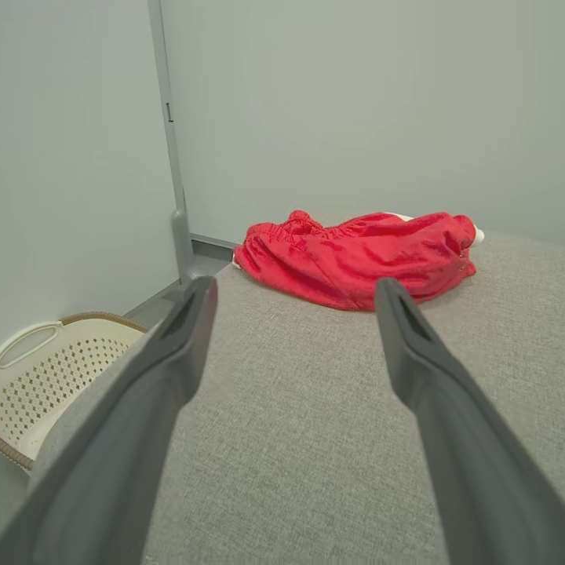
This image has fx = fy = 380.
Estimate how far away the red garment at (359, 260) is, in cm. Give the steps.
True span ≈ 23.1 cm
Opposite edges: (234, 258), (471, 262)
Span in pixels = √((471 − 234)² + (262 − 258)²) = 237 px
Distance = focal length × true span / span in pixels = 380 × 23.1 / 237 = 37.0 cm
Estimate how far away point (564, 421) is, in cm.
24.1
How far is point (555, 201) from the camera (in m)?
0.72
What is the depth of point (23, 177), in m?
0.55
